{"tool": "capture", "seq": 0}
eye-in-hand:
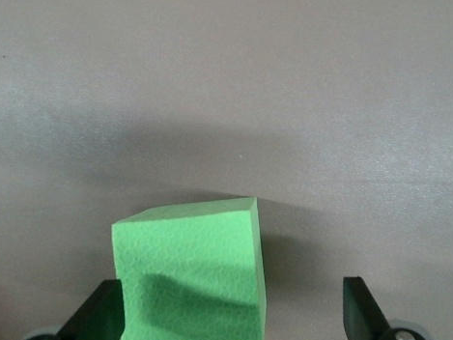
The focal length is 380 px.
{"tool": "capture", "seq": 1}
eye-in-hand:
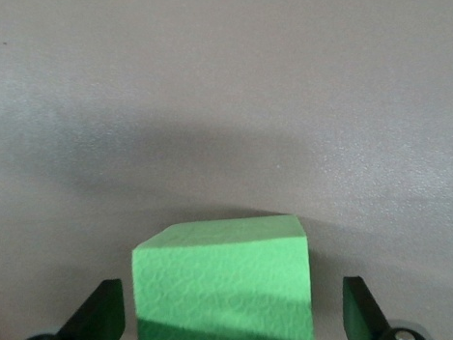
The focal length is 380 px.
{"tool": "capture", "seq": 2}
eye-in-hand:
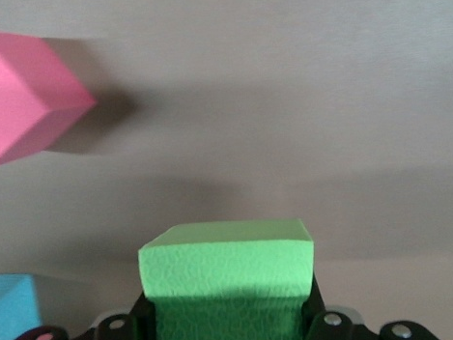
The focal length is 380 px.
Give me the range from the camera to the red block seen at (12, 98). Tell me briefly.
Somewhere near 22.1 cm.

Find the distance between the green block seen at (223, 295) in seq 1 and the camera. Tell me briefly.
12.9 cm.

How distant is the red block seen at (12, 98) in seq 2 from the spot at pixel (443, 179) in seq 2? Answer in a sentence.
My estimate is 28.5 cm.

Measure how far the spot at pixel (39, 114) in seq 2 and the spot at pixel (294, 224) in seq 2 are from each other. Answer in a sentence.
I get 16.0 cm.

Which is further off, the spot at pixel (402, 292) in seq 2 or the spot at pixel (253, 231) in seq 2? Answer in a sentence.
The more distant is the spot at pixel (402, 292) in seq 2.

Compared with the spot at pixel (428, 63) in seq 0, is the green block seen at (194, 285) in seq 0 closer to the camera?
Yes

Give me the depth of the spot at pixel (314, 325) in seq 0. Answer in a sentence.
That's 21.5 cm.

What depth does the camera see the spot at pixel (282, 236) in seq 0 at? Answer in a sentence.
The camera is 21.5 cm from the spot at pixel (282, 236) in seq 0.

